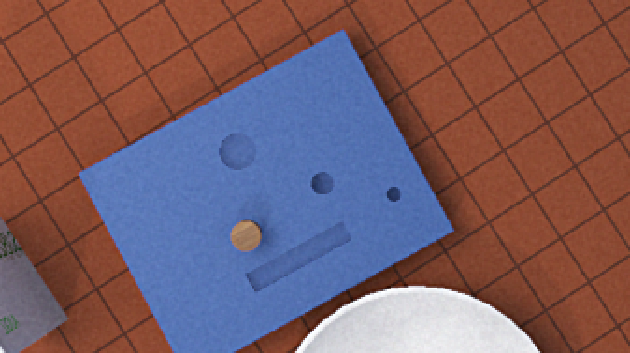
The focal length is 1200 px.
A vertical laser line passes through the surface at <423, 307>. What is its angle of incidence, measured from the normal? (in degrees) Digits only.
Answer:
51
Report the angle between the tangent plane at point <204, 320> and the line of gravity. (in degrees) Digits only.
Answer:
90
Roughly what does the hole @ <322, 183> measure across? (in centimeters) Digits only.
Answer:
1.3
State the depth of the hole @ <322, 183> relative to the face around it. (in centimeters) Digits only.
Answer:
0.9
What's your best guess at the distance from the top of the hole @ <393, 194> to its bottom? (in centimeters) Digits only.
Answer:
0.8
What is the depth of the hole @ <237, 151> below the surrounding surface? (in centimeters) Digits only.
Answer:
0.5
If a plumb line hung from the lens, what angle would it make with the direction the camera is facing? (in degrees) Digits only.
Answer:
1
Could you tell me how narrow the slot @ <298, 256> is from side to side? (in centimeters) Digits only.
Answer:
1.2
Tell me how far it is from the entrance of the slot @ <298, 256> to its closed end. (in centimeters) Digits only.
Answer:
0.5
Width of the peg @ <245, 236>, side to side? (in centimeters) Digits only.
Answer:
1.7
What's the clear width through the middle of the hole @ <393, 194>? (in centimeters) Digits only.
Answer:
0.8
